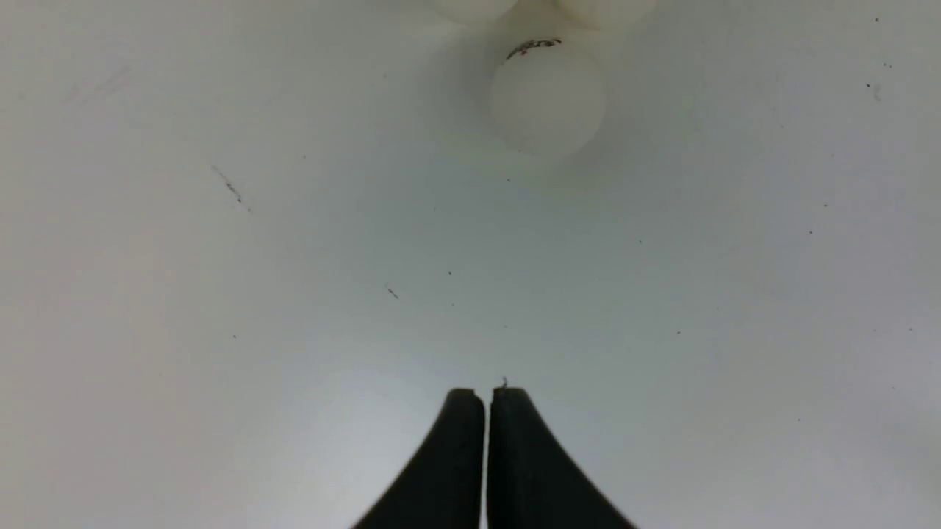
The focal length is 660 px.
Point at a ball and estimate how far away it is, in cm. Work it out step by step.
Location: (547, 90)
Edge pixels: (492, 82), (604, 112)
Apparent size = sqrt((604 - 492)**2 + (112 - 82)**2) = 116 px
Physical size ~ 3.8 cm
Depth = focal length * physical size / apparent size = 660 * 3.8 / 116 = 21.6 cm
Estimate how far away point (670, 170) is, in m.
0.25
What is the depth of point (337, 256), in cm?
24.9
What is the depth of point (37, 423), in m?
0.25
